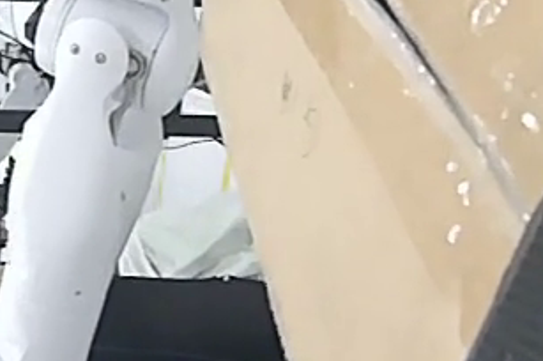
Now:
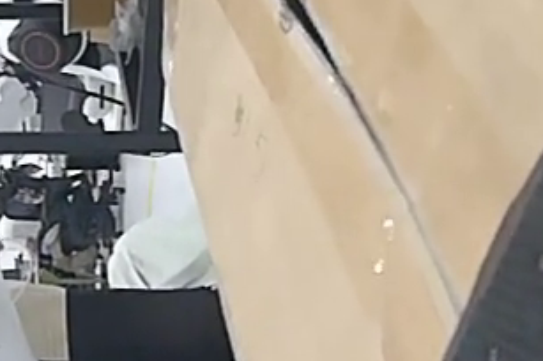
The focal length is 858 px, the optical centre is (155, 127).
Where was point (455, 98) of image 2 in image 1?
out of view
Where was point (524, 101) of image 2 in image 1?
out of view
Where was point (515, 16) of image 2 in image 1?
out of view
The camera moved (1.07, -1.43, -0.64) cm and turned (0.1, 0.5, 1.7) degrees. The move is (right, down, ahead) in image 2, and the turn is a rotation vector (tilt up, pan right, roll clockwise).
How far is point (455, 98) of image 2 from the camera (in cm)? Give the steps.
Match in image 1: out of view, so can't triangulate
Depth ~ 13.5 cm
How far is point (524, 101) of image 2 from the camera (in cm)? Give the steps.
Match in image 1: out of view, so can't triangulate
Depth ~ 11.7 cm
